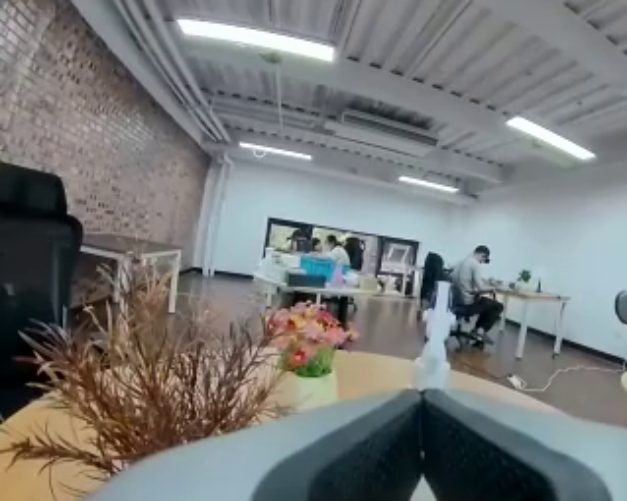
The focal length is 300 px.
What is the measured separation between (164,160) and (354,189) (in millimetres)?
3289

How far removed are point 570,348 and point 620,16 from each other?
157.69 inches

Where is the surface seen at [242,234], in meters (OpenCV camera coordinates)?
(-1.355, -0.293, 5.943)

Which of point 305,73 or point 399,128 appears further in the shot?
point 399,128

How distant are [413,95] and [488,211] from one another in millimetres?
3083

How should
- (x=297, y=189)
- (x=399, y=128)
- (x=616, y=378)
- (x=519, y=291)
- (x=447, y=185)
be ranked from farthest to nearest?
(x=297, y=189)
(x=447, y=185)
(x=399, y=128)
(x=519, y=291)
(x=616, y=378)

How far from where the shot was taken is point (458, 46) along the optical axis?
7.279 feet

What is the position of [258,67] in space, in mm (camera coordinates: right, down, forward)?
(-715, -1983, 3118)

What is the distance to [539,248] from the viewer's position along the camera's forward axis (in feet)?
12.142

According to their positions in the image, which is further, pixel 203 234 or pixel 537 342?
pixel 203 234

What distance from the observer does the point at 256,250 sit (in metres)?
5.965

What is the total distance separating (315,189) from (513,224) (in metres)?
3.801

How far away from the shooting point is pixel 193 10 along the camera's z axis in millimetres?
2559

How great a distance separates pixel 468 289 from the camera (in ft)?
10.831

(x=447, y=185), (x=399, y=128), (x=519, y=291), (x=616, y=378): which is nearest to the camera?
(x=616, y=378)

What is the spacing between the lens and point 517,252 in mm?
4160

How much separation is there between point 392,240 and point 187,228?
376.3 centimetres

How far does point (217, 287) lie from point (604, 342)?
5.670 meters

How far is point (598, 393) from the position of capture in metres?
1.684

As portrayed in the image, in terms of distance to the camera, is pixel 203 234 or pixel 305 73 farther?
pixel 203 234

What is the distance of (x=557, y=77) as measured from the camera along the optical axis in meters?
2.028

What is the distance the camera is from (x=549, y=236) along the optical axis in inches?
138.69

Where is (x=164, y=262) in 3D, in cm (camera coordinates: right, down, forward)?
(-215.4, 17.2, 440.0)
